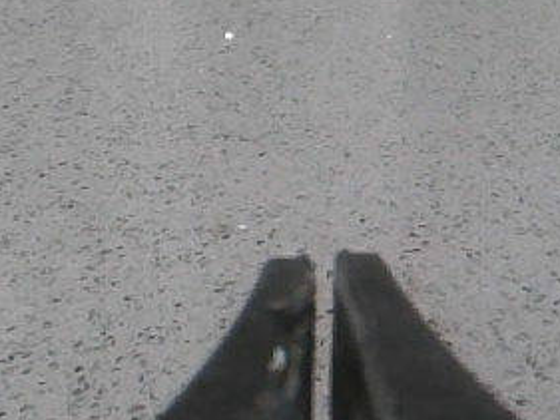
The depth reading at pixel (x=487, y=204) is 0.310 m.
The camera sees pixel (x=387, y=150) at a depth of 0.342 m.
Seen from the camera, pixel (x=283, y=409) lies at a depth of 0.081 m.
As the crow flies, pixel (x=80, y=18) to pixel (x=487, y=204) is 0.231 m.
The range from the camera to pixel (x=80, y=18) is 0.454 m.
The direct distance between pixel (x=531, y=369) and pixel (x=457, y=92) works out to 0.168 m.
